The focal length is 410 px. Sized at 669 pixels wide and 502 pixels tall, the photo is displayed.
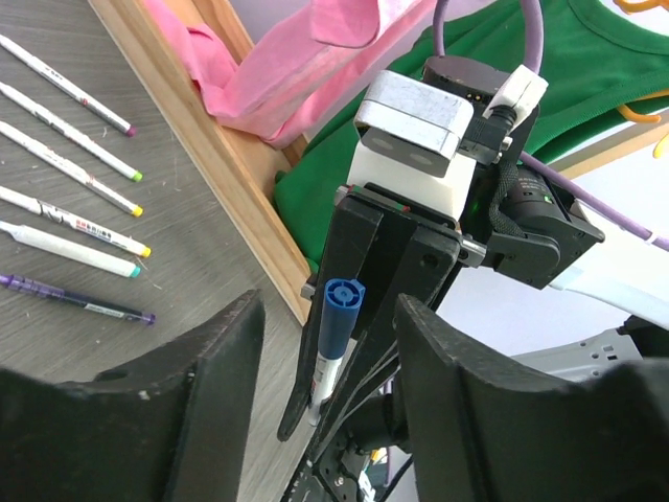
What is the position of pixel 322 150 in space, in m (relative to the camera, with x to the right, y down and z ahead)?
(-0.017, -0.141, 0.564)

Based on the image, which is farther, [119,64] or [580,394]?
[119,64]

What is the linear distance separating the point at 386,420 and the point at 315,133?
635 millimetres

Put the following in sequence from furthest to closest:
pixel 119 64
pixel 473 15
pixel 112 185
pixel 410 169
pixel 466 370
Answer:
1. pixel 473 15
2. pixel 119 64
3. pixel 112 185
4. pixel 410 169
5. pixel 466 370

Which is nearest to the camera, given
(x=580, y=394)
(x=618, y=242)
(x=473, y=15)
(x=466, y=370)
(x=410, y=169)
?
(x=580, y=394)

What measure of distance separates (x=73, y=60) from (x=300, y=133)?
0.329 metres

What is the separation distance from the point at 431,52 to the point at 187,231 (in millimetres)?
358

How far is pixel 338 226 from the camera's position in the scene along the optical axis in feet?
0.631

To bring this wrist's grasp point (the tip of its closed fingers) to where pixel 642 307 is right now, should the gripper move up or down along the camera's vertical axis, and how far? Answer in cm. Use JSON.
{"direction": "down", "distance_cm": 2.7}

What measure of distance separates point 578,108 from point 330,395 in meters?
0.347

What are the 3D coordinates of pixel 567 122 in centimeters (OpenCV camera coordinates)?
(21.2, -11.8, 37.0)

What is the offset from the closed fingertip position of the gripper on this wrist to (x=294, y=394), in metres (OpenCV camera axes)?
(-0.018, 0.053, 0.052)

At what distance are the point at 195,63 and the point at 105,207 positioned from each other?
0.216 metres

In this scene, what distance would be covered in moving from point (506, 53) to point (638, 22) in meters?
0.122

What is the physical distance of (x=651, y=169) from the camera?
19.80 inches

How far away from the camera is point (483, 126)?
0.165m

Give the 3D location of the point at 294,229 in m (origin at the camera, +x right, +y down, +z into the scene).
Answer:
(-0.053, -0.030, 0.528)

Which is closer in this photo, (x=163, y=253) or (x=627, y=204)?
(x=163, y=253)

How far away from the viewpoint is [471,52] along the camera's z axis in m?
0.500

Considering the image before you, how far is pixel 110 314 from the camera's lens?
0.325 meters

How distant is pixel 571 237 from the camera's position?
26.3 cm

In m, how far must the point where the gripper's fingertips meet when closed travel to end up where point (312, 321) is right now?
0.059

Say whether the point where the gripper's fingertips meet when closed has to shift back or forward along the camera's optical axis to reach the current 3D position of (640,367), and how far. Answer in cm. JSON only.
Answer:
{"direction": "back", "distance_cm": 11.4}

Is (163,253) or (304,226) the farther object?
(304,226)

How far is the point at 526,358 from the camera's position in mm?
475

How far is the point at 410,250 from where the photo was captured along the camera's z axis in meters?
0.184

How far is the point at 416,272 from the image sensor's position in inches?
7.35
